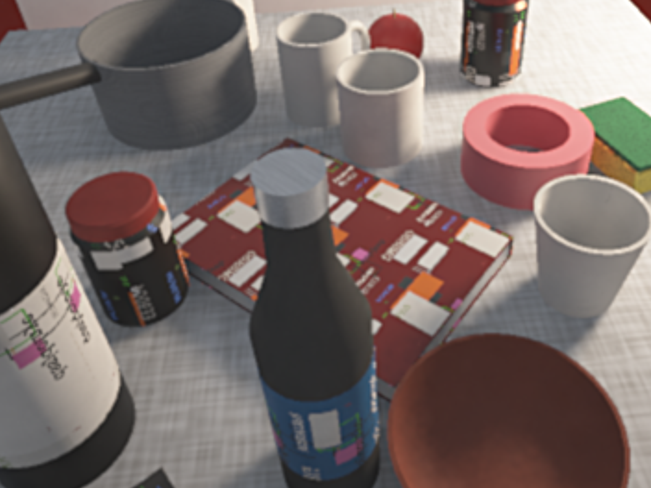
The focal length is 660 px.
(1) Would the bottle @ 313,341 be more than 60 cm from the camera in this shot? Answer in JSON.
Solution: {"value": false}
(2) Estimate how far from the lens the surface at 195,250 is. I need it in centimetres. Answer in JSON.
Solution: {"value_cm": 53.6}
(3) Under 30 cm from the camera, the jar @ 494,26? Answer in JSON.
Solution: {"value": false}
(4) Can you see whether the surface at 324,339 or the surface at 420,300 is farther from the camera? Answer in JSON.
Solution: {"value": "surface at 420,300"}
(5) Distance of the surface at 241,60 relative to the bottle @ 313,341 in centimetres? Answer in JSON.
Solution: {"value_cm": 43.1}
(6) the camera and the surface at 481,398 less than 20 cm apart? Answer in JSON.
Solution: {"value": false}
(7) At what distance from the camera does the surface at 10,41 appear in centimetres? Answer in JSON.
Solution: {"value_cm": 87.5}
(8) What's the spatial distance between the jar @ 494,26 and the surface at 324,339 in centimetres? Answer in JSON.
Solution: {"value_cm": 47.3}
